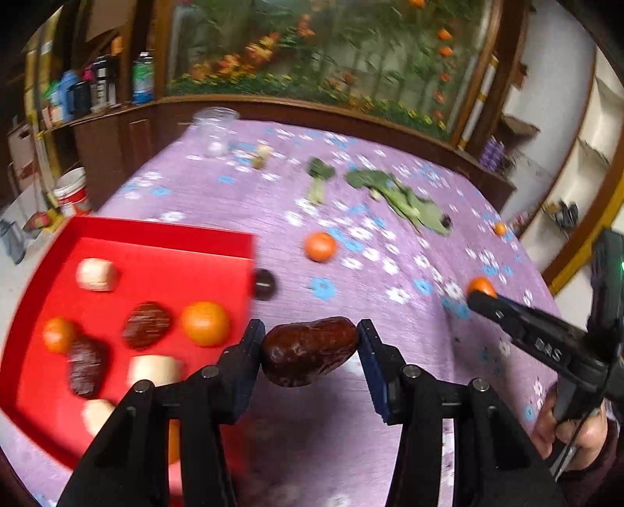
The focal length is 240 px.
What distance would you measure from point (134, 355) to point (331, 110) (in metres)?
1.270

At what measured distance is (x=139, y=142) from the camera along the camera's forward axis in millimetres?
977

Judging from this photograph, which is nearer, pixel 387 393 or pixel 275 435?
pixel 387 393

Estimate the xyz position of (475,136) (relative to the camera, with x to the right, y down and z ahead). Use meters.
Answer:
(1.139, -0.869, 1.194)

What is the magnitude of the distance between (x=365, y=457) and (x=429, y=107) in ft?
5.254

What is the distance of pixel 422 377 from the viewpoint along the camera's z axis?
7.1 centimetres

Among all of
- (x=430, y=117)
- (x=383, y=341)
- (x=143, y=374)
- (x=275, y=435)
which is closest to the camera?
(x=143, y=374)

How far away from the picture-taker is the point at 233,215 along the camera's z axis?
284mm

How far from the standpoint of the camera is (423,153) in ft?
4.058

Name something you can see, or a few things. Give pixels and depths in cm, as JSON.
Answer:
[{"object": "wrinkled brown date", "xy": [309, 351], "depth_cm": 9.5}, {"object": "red tray", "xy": [164, 230], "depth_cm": 20.2}]

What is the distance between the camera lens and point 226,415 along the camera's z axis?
62 mm

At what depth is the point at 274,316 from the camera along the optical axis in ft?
0.670

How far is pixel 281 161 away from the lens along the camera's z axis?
41.5 centimetres

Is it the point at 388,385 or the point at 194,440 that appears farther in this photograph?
the point at 388,385

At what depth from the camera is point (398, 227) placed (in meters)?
0.337

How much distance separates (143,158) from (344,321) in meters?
1.537

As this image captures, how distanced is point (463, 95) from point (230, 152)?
1.483 metres

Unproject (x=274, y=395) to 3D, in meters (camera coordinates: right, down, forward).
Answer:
(-0.027, 0.098, 0.156)
